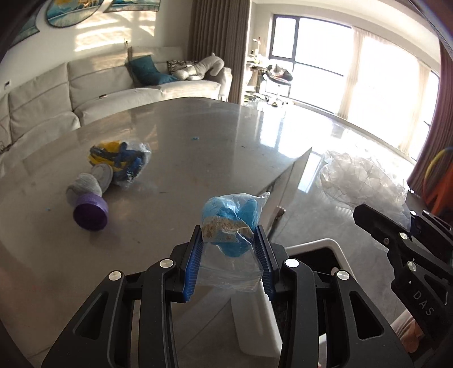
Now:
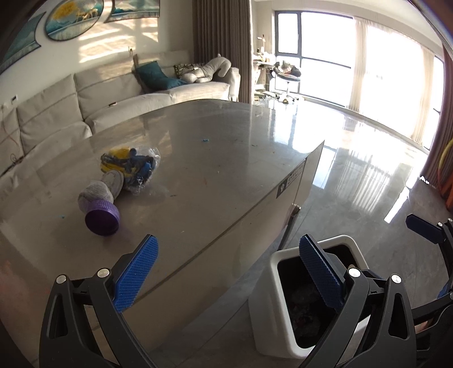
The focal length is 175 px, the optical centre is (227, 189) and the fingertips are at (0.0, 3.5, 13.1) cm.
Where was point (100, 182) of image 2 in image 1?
[90, 175]
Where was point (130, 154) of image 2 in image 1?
[120, 147]
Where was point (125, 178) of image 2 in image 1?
[115, 172]
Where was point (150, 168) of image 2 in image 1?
[140, 163]
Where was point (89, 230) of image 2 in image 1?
[77, 224]
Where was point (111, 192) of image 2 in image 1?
[100, 185]
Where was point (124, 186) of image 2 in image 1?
[114, 180]
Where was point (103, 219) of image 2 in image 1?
[92, 213]
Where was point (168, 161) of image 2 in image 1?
[157, 157]
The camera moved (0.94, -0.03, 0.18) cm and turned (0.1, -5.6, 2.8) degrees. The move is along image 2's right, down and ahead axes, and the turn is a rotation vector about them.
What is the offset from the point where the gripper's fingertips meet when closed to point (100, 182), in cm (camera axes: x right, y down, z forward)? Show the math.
In image 1: (90, 175)
Lens distortion: too large to triangulate
Depth by eye ≈ 19.6 cm
Right of the camera ≈ -17.5 cm
Down from the camera ≈ -1.0 cm
From the fingertips = (right, down, depth) - fingertips = (-17.5, -1.0, 19.6) - (0.0, 3.5, 13.1) = (-17.5, -4.5, 6.5) cm
Between the fingers? no
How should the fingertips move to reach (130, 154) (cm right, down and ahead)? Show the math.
In image 1: (120, 147)
Lens distortion: too large to triangulate
Depth by eye ≈ 24.8 cm
Right of the camera ≈ -15.7 cm
Down from the camera ≈ -5.8 cm
From the fingertips = (right, down, depth) - fingertips = (-15.7, -5.8, 24.8) - (0.0, 3.5, 13.1) = (-15.7, -9.3, 11.7) cm
Between the fingers? no
